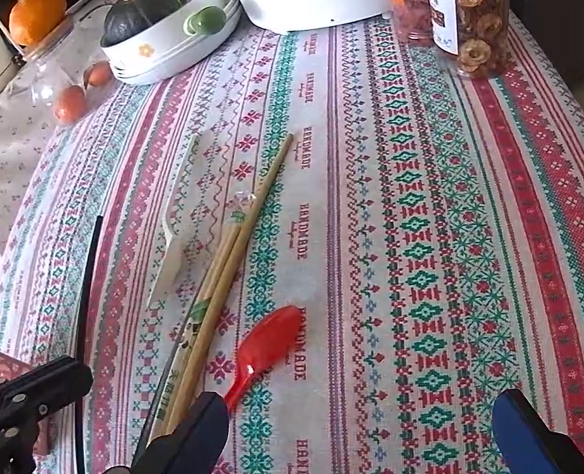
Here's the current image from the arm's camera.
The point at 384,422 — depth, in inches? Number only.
6.4
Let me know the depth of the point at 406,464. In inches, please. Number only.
5.9
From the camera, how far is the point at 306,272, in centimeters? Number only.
22.1
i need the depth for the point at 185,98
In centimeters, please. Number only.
37.0
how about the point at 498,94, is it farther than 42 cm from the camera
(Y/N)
N
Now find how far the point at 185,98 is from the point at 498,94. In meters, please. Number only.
0.285
